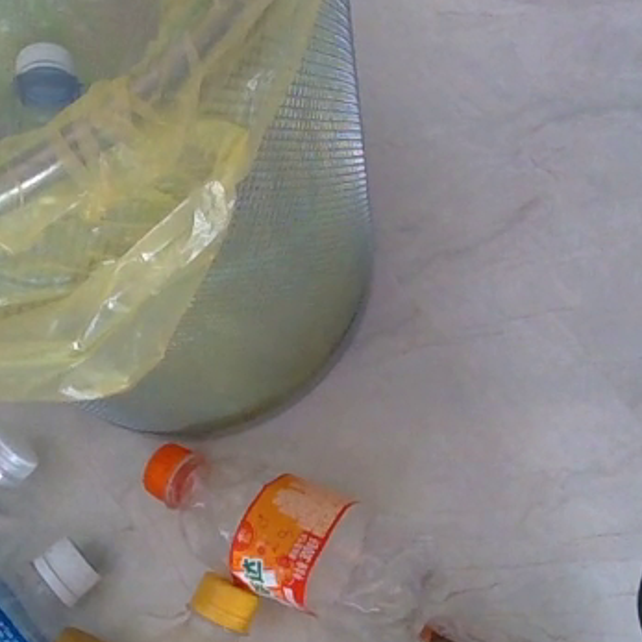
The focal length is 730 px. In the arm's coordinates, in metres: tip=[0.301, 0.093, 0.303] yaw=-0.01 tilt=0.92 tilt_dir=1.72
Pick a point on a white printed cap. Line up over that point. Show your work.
White printed cap: pixel (41, 54)
Spot straight below the gripper: (400, 626)
Error right in the picture ≈ -0.168 m
Error up in the picture ≈ 0.288 m
Picture right, in the arm's axes = (cos(yaw), sin(yaw)) = (cos(-0.01), sin(-0.01)) = (1.000, -0.010)
Picture up, in the arm's axes = (-sin(yaw), cos(yaw)) = (0.010, 1.000)
Move = error right × picture right + error up × picture up = -0.168 × (1.000, -0.010) + 0.288 × (0.010, 1.000) = (-0.165, 0.290) m
Target = tip + move = (0.301, 0.093) + (-0.165, 0.290) = (0.136, 0.383) m
Length of the move = √((-0.165)² + 0.290²) = 0.334 m
Lined up before the move (within 0.02 m)? 0.334 ≥ 0.02, so no
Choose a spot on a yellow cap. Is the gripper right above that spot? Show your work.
Yellow cap: pixel (222, 604)
Spot straight below the gripper: (400, 626)
Error right in the picture ≈ -0.080 m
Error up in the picture ≈ 0.011 m
Picture right, in the arm's axes = (cos(yaw), sin(yaw)) = (cos(-0.01), sin(-0.01)) = (1.000, -0.010)
Picture up, in the arm's axes = (-sin(yaw), cos(yaw)) = (0.010, 1.000)
Move = error right × picture right + error up × picture up = -0.080 × (1.000, -0.010) + 0.011 × (0.010, 1.000) = (-0.080, 0.012) m
Target = tip + move = (0.301, 0.093) + (-0.080, 0.012) = (0.221, 0.105) m
Length of the move = √((-0.080)² + 0.012²) = 0.081 m
Lined up (within 0.02 m)? 0.081 ≥ 0.02, so no
